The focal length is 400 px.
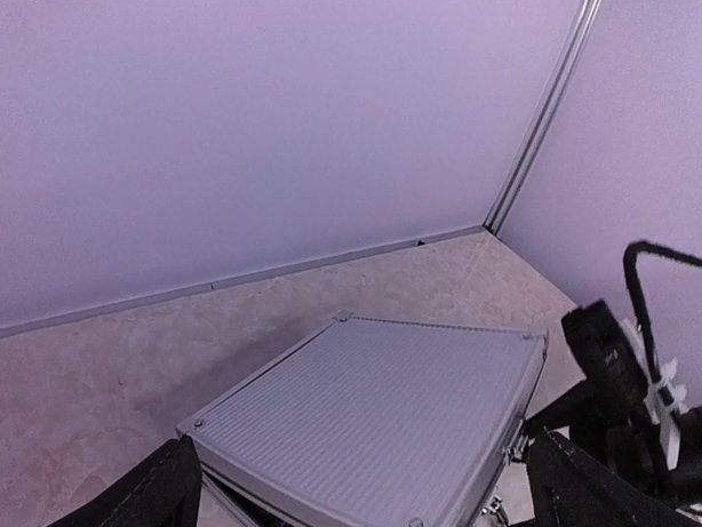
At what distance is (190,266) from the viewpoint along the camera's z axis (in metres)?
0.46

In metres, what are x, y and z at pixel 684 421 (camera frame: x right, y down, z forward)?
(0.163, 0.078, 0.139)

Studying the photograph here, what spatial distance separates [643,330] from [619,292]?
2.165 feet

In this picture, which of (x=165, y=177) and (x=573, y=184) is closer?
(x=165, y=177)

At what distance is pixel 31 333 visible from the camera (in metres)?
0.33

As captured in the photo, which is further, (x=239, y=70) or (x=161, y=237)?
(x=161, y=237)

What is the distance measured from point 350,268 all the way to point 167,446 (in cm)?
49.4

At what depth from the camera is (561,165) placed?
72.6cm

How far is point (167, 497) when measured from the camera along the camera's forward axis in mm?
77

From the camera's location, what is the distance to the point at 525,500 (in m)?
0.33

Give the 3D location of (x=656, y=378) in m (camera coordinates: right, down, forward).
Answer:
(0.129, 0.049, 0.131)

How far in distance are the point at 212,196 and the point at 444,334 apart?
282 mm

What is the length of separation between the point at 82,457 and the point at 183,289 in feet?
0.81

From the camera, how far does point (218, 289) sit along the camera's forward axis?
1.597 feet

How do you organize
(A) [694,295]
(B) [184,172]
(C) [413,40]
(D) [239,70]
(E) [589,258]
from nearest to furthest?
(D) [239,70] → (B) [184,172] → (C) [413,40] → (A) [694,295] → (E) [589,258]

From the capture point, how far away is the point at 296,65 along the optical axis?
0.38 metres

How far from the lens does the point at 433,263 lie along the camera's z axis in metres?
0.65

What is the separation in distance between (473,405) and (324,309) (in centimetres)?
29.0

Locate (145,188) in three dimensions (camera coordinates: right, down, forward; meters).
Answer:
(-0.204, -0.075, 0.363)

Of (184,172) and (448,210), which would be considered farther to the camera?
(448,210)

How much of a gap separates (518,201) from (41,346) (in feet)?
2.87

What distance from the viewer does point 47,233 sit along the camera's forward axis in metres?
0.32

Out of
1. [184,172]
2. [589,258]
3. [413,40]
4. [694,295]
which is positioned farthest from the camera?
[589,258]
